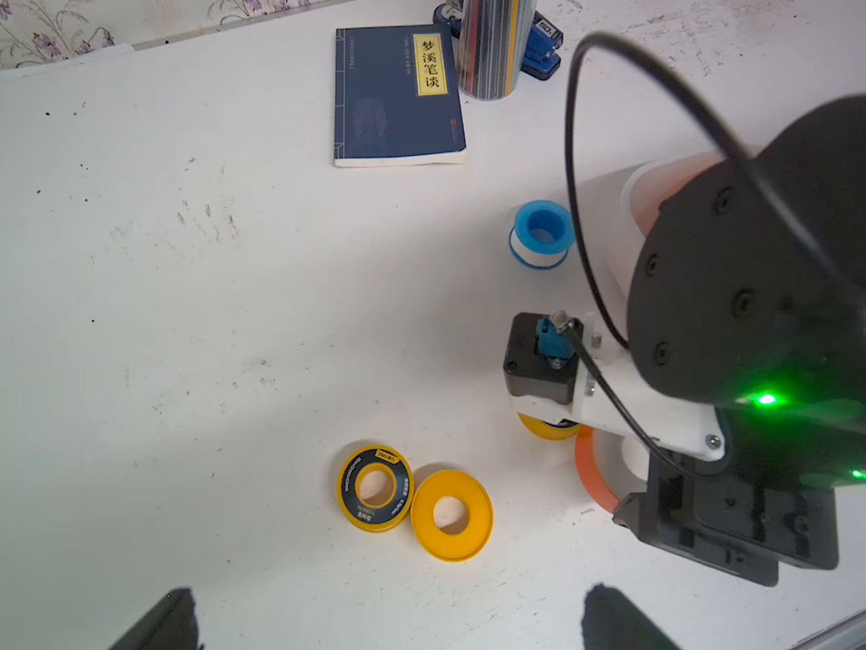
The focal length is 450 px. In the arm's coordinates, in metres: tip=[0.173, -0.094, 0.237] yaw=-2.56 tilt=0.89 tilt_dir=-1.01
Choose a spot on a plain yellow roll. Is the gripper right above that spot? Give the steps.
Plain yellow roll: pixel (451, 515)
Where the gripper would land: (398, 582)
Offset right in the image: about 0.037 m
Offset up in the image: about 0.040 m
Image right, in the arm's axes = (cos(yaw), sin(yaw)) = (cos(-2.56), sin(-2.56)) = (-0.836, -0.549)
Image up, in the arm's axes = (-sin(yaw), cos(yaw)) = (0.549, -0.836)
Move = offset right * image right + offset up * image up = 0.037 * (-0.836, -0.549) + 0.040 * (0.549, -0.836) = (-0.009, -0.054) m
Target = tip + move = (0.173, -0.094) + (-0.009, -0.054) = (0.164, -0.148) m
Length of the move = sqrt((-0.009)^2 + (-0.054)^2) = 0.055 m
Lined up (within 0.02 m)? 0.055 >= 0.02, so no
